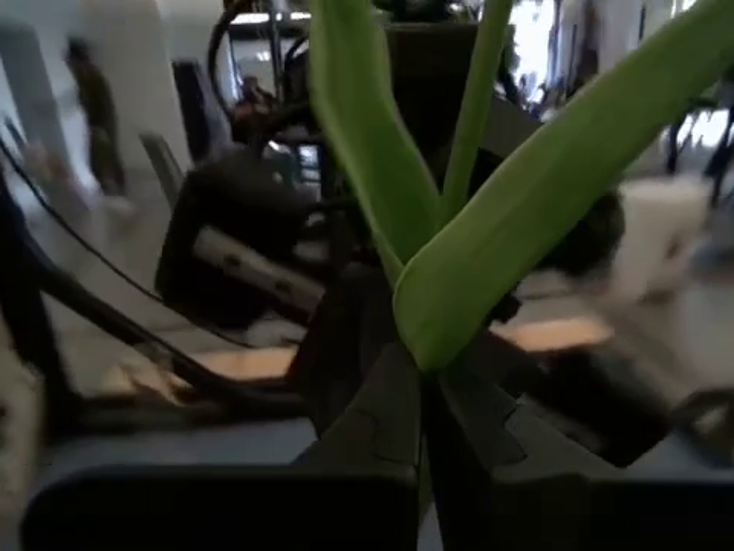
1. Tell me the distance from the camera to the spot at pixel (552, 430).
Approx. 6.7cm.
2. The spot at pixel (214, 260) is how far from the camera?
Approx. 18.3cm.
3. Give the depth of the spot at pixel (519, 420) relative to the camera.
Approx. 7.0cm.
